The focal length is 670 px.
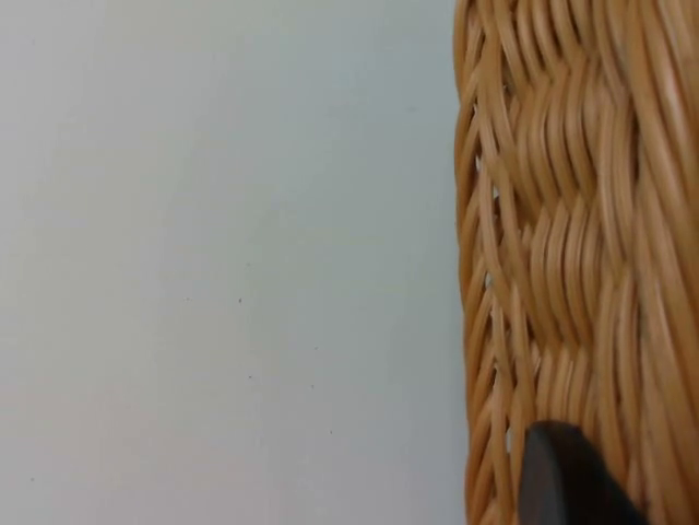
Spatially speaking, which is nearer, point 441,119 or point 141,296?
point 141,296

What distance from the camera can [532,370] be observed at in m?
0.133

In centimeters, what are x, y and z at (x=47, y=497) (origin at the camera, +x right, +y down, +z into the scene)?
(-10.5, 7.7, 23.3)

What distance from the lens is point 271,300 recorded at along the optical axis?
0.285 meters

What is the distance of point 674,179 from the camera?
3.99 inches

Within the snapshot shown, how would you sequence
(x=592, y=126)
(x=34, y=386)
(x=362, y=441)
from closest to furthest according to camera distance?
(x=592, y=126), (x=34, y=386), (x=362, y=441)

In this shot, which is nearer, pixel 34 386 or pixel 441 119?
pixel 34 386

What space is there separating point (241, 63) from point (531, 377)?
218mm

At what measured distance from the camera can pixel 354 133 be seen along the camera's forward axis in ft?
1.051

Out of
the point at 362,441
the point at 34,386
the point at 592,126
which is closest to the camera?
the point at 592,126

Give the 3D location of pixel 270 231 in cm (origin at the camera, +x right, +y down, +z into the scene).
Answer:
(-3.6, -1.9, 29.1)

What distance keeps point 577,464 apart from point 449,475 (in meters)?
0.227

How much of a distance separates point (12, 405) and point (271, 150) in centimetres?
14.4

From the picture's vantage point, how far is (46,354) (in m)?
0.240

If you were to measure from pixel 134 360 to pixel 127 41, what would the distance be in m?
0.129

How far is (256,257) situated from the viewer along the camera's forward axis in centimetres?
28.5

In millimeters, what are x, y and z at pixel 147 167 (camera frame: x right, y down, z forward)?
(-82, -43, 270)

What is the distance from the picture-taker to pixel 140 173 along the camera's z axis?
268mm

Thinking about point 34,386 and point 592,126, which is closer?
point 592,126

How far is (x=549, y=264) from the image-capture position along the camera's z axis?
0.124m

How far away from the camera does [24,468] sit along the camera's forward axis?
9.10 inches

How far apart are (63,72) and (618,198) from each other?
0.744 ft

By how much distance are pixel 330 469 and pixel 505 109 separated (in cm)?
19.2
